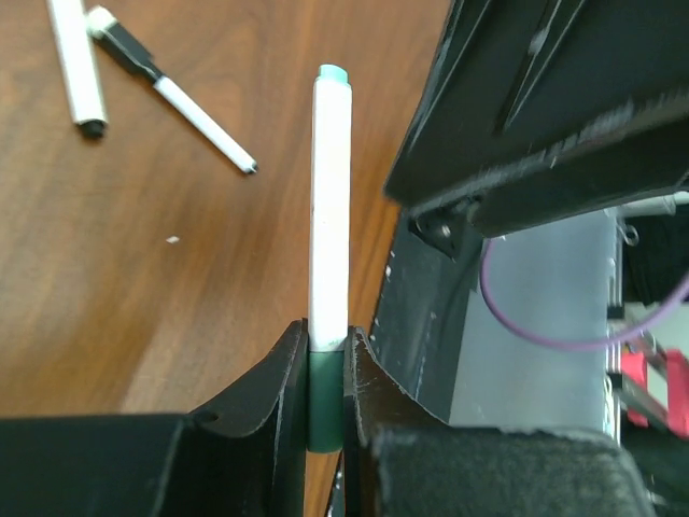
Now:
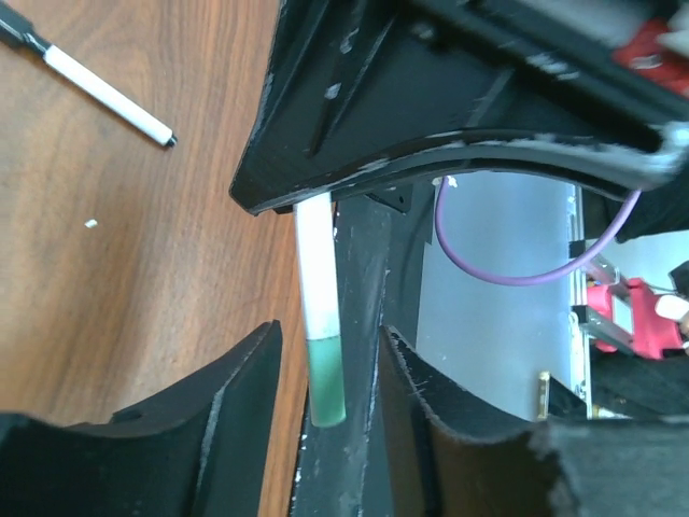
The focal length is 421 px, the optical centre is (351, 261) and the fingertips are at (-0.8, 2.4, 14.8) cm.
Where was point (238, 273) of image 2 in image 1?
[296, 301]
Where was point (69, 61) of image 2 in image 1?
[175, 90]
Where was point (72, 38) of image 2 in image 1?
[180, 69]
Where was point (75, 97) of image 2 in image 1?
[175, 122]
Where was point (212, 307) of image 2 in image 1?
[269, 333]
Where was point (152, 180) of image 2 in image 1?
[230, 204]
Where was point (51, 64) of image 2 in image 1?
[160, 90]
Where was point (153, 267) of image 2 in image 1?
[221, 288]
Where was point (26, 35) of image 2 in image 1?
[144, 63]
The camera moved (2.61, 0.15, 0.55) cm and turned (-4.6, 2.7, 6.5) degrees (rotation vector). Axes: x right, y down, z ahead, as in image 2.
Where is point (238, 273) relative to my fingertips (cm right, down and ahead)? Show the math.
Match in image 1: (296, 301)
Lens distortion: small
Without the rotation = (296, 301) rotated by (4.6, -2.7, -6.5) degrees = (279, 274)
Parallax in x = 279 - 238 = 41 px
Pixels from centre = 279 - 351 = -72 px
Depth = (focal length · move right - pixels from centre · move ahead) / parallax = (421 · 2.61 - (-72) · 0.55) / 41 = (1098.81 - (-39.6)) / 41 = 1138.41 / 41 = 27.8 cm
Right of the camera = (x - centre x) · depth / focal length = (238 - 351) · 27.8 / 421 = -7.5 cm
Down from the camera = (y - centre y) · depth / focal length = (273 - 261) · 27.8 / 421 = 0.8 cm
Offset = (right, down, depth) - fingertips = (-7.5, 0.8, 27.8) - (-0.8, 2.4, 14.8) = (-6.7, -1.6, 13.0) cm
If I closed now, would that point be between the fingertips? no
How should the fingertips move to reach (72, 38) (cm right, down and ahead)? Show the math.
Match in image 1: (180, 69)
Lens distortion: small
Without the rotation = (180, 69) rotated by (4.6, -2.7, -6.5) degrees = (125, 45)
Parallax in x = 125 - 72 = 53 px
Pixels from centre = 125 - 351 = -226 px
Depth = (focal length · move right - pixels from centre · move ahead) / parallax = (421 · 2.61 - (-226) · 0.55) / 53 = (1098.81 - (-124.3)) / 53 = 1223.11 / 53 = 23.1 cm
Right of the camera ≈ -15.6 cm
Down from the camera ≈ -12.5 cm
Offset = (right, down, depth) - fingertips = (-15.6, -12.5, 23.1) - (-0.8, 2.4, 14.8) = (-14.8, -14.9, 8.3) cm
If I closed now, would that point be between the fingertips? no
